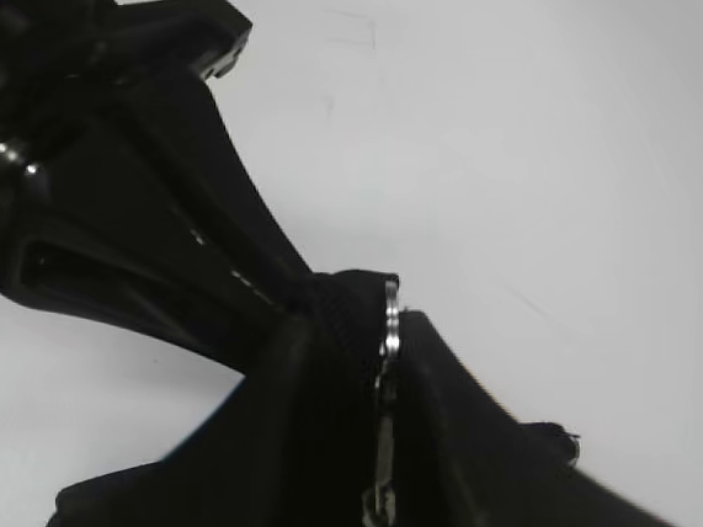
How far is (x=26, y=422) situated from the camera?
289mm

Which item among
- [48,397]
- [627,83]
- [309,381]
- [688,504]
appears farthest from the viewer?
[627,83]

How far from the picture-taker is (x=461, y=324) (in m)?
0.361

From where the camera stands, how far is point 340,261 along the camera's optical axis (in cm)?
35.5

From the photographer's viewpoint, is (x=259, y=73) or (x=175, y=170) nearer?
(x=175, y=170)

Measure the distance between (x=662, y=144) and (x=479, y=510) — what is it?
1.531ft

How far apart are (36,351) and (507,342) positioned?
25.6 centimetres

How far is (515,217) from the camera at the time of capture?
398mm

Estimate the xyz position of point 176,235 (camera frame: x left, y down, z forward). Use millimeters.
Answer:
(32, -5, 113)

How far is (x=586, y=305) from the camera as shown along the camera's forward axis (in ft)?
1.273

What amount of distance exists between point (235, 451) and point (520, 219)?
351 mm

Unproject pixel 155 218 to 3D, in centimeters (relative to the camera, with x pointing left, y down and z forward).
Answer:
(3.6, -0.8, 11.1)

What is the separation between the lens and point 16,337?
0.301 meters

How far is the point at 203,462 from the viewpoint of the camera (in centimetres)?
7.3

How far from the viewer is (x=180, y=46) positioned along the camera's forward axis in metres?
0.141

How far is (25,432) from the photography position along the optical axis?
0.942ft

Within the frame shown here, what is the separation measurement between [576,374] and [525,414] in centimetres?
4.5

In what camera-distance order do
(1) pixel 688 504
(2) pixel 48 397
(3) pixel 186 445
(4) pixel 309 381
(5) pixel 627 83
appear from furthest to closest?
1. (5) pixel 627 83
2. (1) pixel 688 504
3. (2) pixel 48 397
4. (4) pixel 309 381
5. (3) pixel 186 445

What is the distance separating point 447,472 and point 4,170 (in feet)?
0.284

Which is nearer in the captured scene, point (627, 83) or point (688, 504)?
point (688, 504)

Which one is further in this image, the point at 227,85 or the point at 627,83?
the point at 627,83

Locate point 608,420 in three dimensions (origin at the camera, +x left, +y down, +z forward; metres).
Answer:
(-0.153, 0.093, 0.363)
